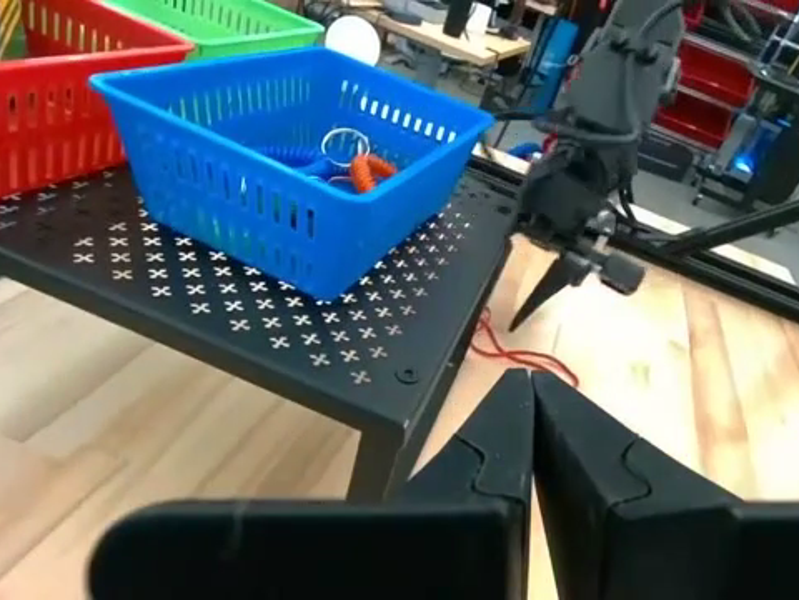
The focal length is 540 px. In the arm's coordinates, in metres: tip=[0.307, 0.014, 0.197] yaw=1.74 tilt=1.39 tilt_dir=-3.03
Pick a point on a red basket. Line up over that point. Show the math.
Red basket: at (32, 135)
Going straight down, the gripper lands: below the image
Gap right in the image ≈ -0.178 m
Gap up in the image ≈ 0.119 m
Image right, in the arm's axes = (cos(yaw), sin(yaw)) = (cos(1.74), sin(1.74)) = (-0.168, 0.986)
Image up, in the arm's axes = (-sin(yaw), cos(yaw)) = (-0.986, -0.168)
Move = gap right · image right + gap up · image up = -0.178 · (-0.168, 0.986) + 0.119 · (-0.986, -0.168) = (-0.087, -0.196) m
Goal = tip + move = (0.307, 0.014) + (-0.087, -0.196) = (0.220, -0.182) m
Distance to move = √((-0.087)² + (-0.196)²) = 0.214 m
Already lined up (within 0.02 m)? 0.214 ≥ 0.02, so no
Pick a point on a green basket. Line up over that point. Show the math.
Green basket: at (213, 25)
Going straight down, the gripper lands: below the image
Gap right in the image ≈ -0.196 m
Gap up in the image ≈ 0.317 m
Image right, in the arm's axes = (cos(yaw), sin(yaw)) = (cos(1.74), sin(1.74)) = (-0.168, 0.986)
Image up, in the arm's axes = (-sin(yaw), cos(yaw)) = (-0.986, -0.168)
Move = gap right · image right + gap up · image up = -0.196 · (-0.168, 0.986) + 0.317 · (-0.986, -0.168) = (-0.280, -0.247) m
Goal = tip + move = (0.307, 0.014) + (-0.280, -0.247) = (0.027, -0.233) m
Distance to move = √((-0.280)² + (-0.247)²) = 0.373 m
Already lined up (within 0.02 m)? 0.373 ≥ 0.02, so no
